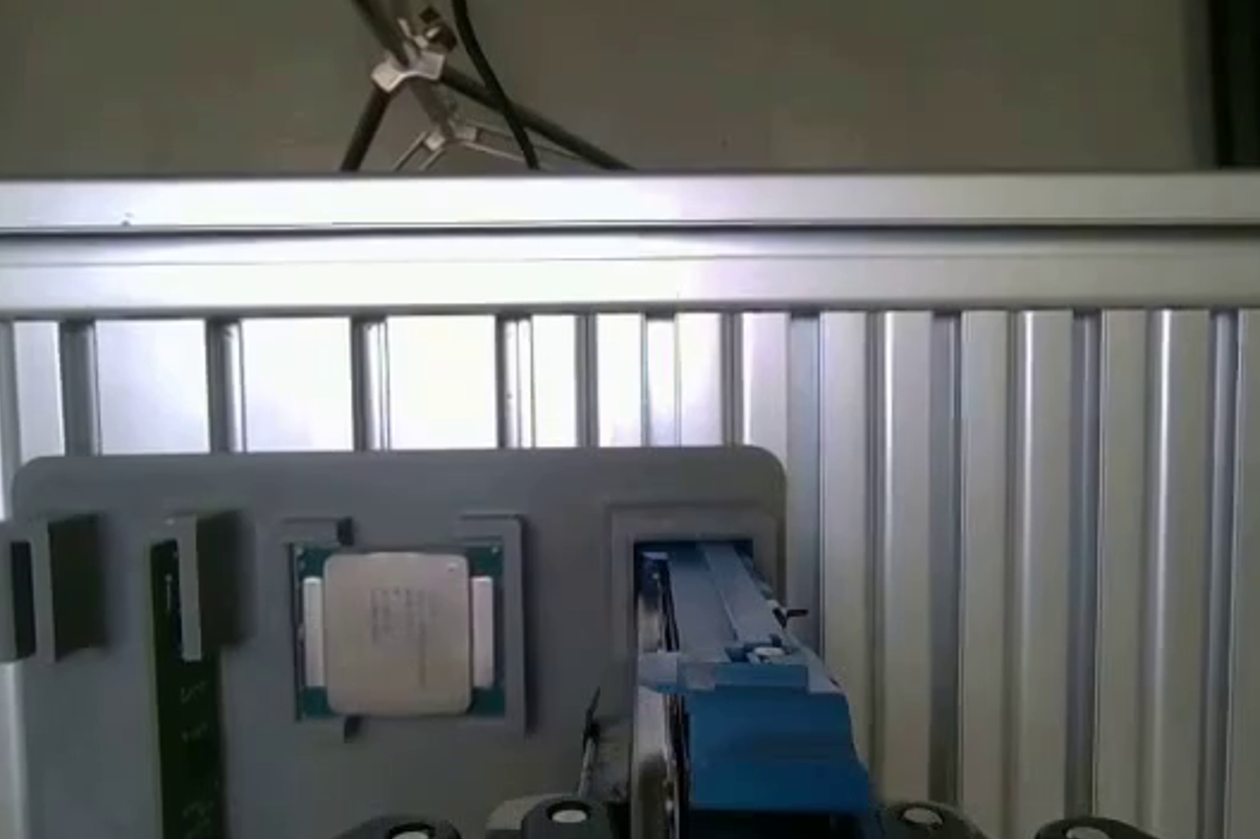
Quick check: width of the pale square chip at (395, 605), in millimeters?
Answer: My estimate is 38 mm.
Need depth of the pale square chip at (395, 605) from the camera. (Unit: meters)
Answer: Around 0.239 m.
